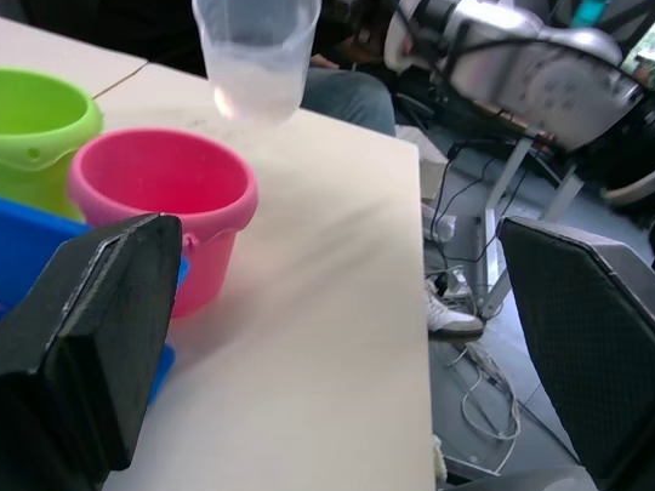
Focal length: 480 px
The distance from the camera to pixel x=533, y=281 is 8.9 cm.
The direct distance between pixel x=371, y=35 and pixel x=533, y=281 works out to 31.0 cm.
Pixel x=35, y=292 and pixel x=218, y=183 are 29.3 cm apart.
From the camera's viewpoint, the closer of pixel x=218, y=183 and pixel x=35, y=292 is pixel x=35, y=292.
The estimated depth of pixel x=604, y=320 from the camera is 6.8 cm.
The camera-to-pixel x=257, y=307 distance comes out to 35.6 cm.
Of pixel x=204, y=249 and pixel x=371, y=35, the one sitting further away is pixel x=371, y=35.
